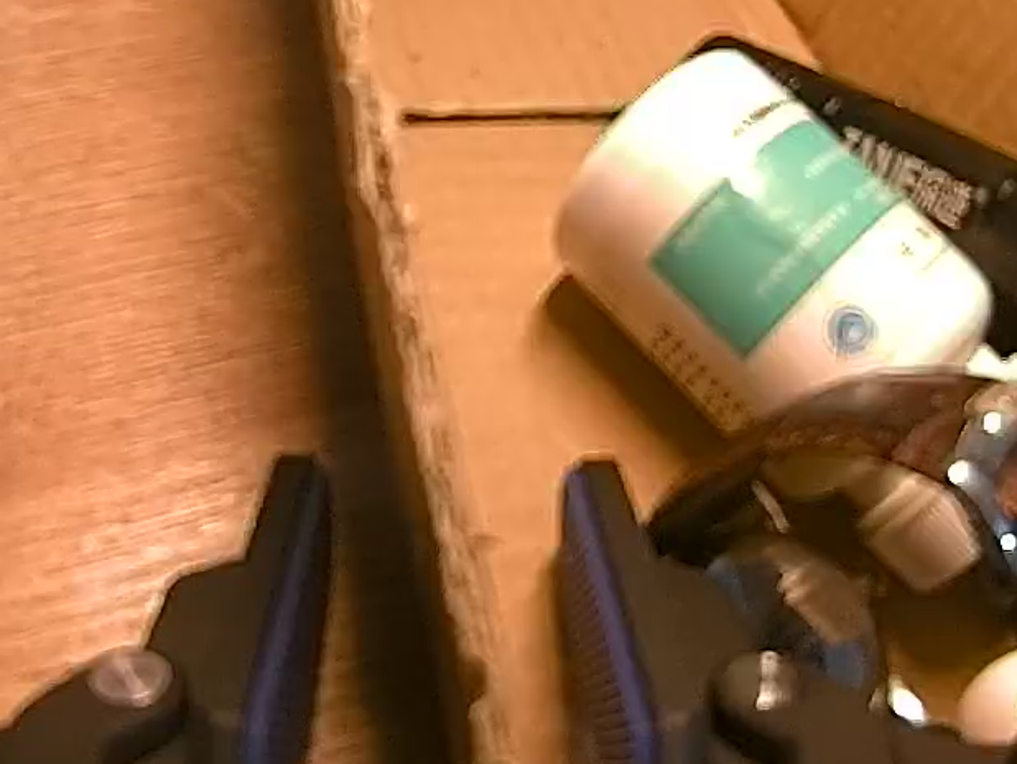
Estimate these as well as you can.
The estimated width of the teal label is 1.7 cm.
